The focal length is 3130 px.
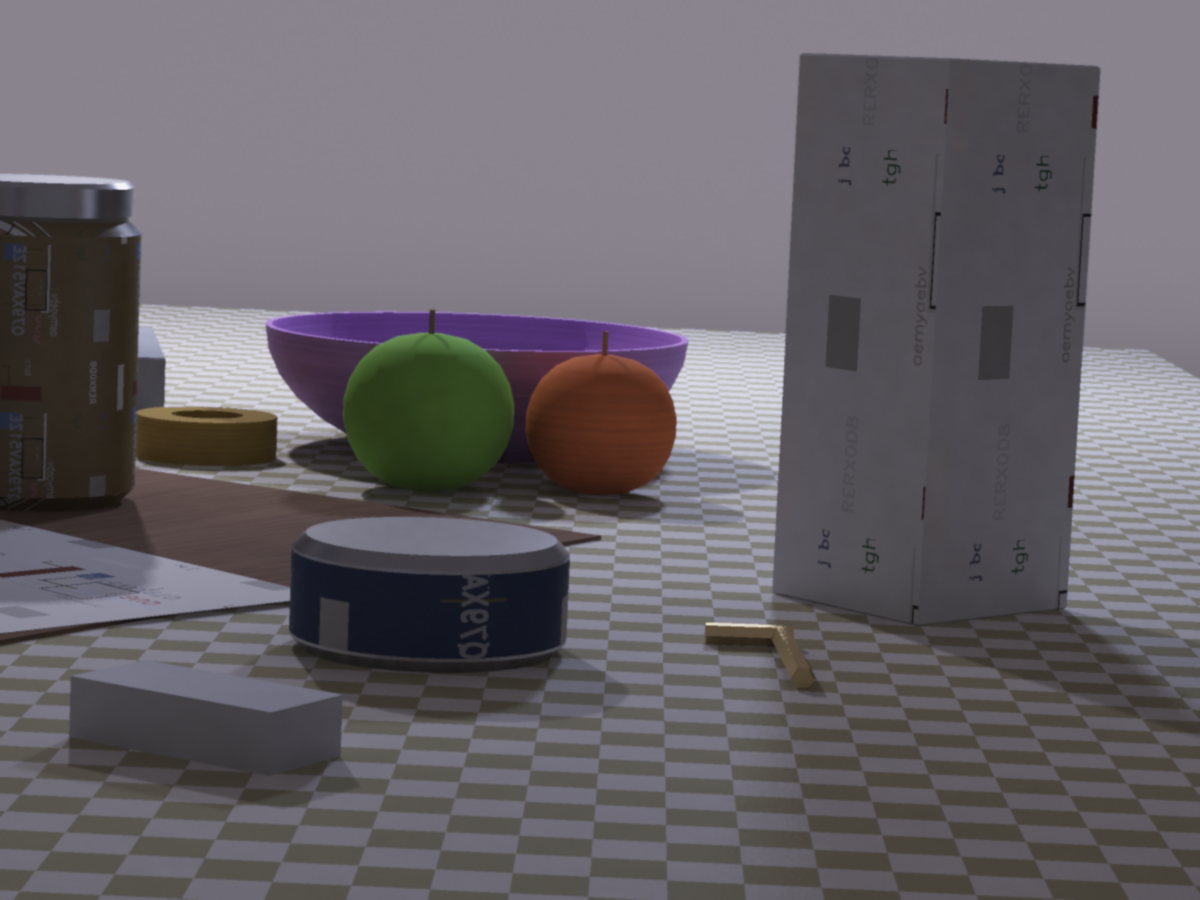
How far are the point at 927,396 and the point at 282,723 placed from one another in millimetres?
320

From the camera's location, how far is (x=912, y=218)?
1031 millimetres

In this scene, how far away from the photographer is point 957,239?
1.027m

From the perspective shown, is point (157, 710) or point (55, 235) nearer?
point (157, 710)

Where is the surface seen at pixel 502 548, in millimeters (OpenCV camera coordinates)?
(-29, 30, 937)

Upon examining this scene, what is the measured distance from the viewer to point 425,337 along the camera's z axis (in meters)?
1.299

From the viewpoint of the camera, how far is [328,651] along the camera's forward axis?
3.047 feet

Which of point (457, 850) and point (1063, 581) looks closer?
point (457, 850)

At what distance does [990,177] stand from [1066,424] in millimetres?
96

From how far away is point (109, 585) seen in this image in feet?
3.400

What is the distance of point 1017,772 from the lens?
824 millimetres

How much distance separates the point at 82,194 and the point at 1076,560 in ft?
1.324

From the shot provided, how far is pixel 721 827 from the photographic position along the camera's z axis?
0.749 metres

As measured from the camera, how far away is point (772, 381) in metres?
1.851

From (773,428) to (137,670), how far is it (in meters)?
0.810

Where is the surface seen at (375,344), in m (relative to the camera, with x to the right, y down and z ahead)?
(-0.098, -0.046, 1.361)

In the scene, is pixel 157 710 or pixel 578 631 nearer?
pixel 157 710
